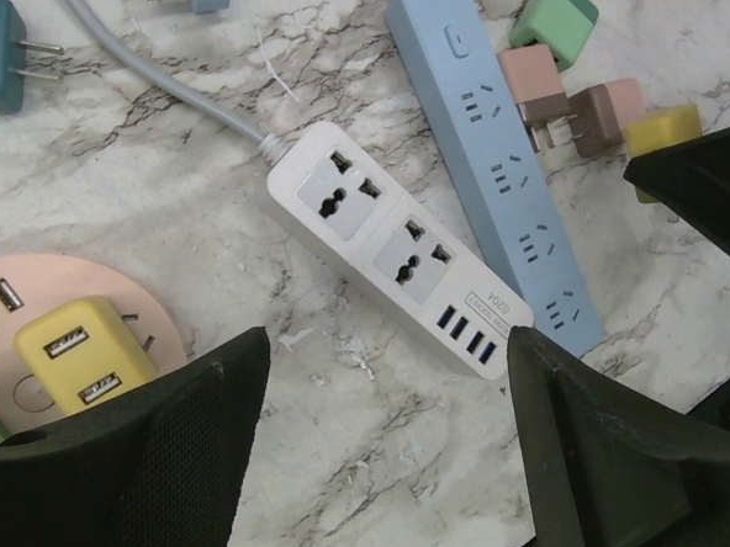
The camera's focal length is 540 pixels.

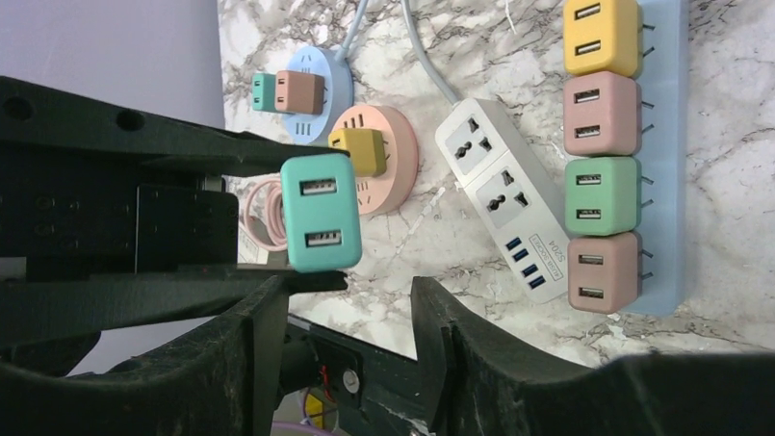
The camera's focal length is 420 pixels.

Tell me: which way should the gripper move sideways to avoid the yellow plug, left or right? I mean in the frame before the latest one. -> Right.
